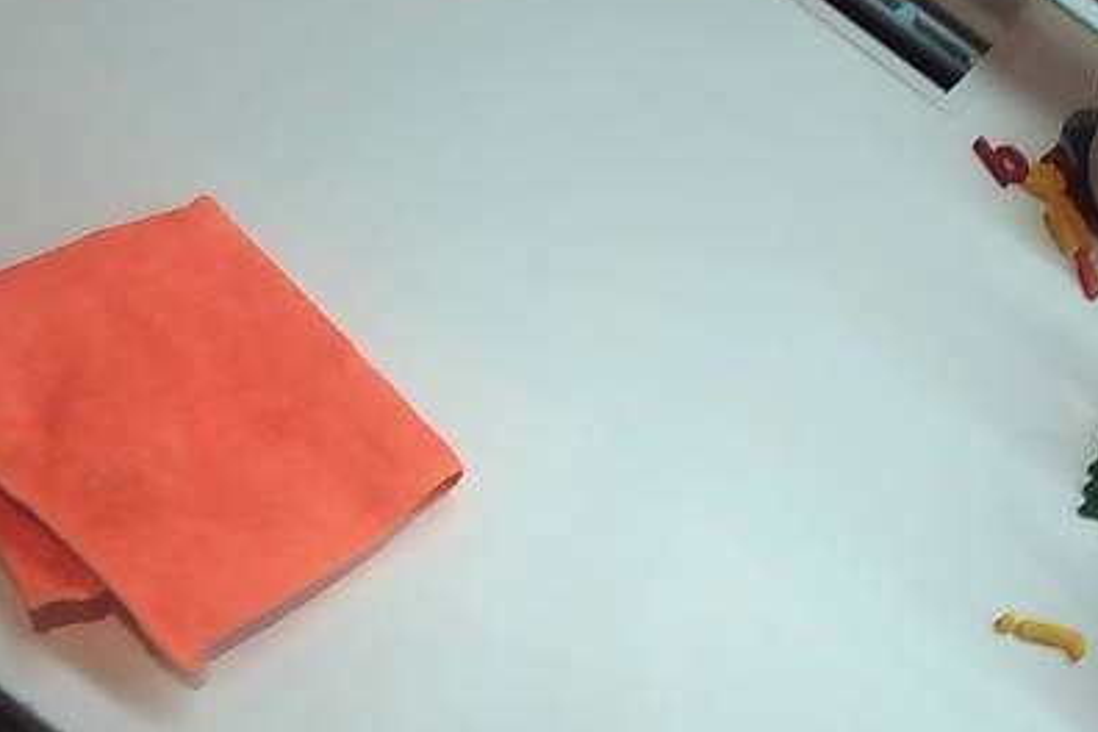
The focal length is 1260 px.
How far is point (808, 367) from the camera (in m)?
0.596
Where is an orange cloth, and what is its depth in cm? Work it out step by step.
Position in the image: (170, 445)
Edges: (43, 255), (291, 599)
Span in the image = sqrt((291 - 43)^2 + (599 - 255)^2) = 424 px
Real span ≈ 16.1 cm
Depth = focal length * real span / span in the image = 1260 * 16.1 / 424 = 47.8 cm
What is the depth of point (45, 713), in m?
0.420
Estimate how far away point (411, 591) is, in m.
0.480
